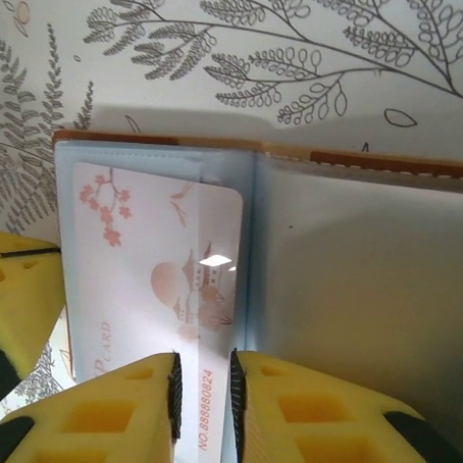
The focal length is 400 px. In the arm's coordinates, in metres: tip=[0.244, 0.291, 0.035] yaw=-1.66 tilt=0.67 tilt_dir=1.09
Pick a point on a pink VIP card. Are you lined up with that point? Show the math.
Pink VIP card: at (159, 238)
Going straight down, the gripper lands at: (227, 353)
Error right in the image: about -0.019 m
Error up in the image: about 0.027 m
Image right, in the arm's axes = (cos(yaw), sin(yaw)) = (cos(-1.66), sin(-1.66)) = (-0.089, -0.996)
Image up, in the arm's axes = (-sin(yaw), cos(yaw)) = (0.996, -0.089)
Move = error right * image right + error up * image up = -0.019 * (-0.089, -0.996) + 0.027 * (0.996, -0.089) = (0.029, 0.017) m
New position = tip + move = (0.244, 0.291) + (0.029, 0.017) = (0.273, 0.308) m
Length of the move = sqrt(0.029^2 + 0.017^2) = 0.034 m
Lined up (within 0.02 m)? 0.034 >= 0.02, so no
